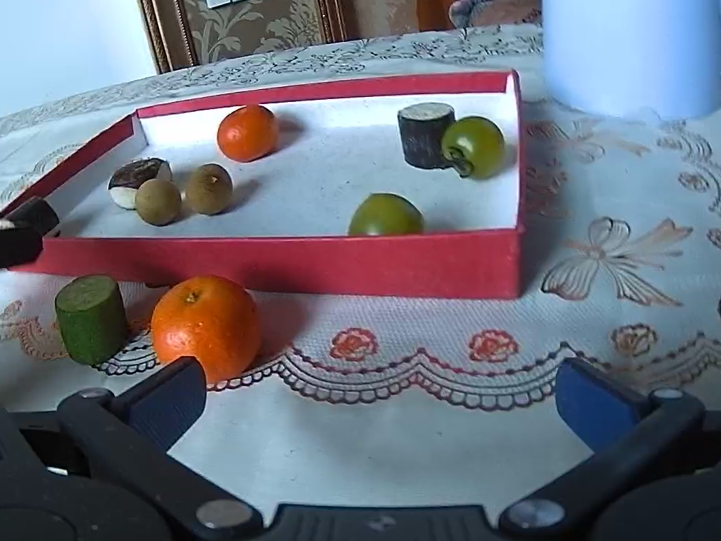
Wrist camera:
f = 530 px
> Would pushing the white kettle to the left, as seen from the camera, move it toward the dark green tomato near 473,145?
yes
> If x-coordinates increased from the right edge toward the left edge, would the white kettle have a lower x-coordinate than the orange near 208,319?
yes
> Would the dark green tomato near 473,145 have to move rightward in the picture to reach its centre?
no
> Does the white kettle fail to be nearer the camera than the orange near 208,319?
yes
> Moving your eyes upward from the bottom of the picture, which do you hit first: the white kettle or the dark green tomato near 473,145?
the dark green tomato
